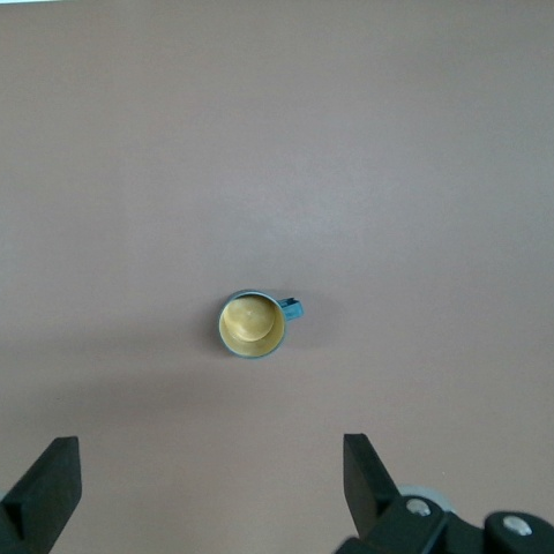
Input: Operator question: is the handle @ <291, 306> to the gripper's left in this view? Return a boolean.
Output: false
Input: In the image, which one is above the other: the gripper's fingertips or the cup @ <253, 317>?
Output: the cup @ <253, 317>
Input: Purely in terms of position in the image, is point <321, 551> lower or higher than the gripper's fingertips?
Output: lower
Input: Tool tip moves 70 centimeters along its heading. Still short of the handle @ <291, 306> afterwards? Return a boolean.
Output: false
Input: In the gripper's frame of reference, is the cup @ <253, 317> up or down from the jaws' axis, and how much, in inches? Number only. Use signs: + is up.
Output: -1.8
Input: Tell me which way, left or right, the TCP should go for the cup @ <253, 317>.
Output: right
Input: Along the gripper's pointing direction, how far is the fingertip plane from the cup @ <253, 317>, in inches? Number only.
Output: 17.6
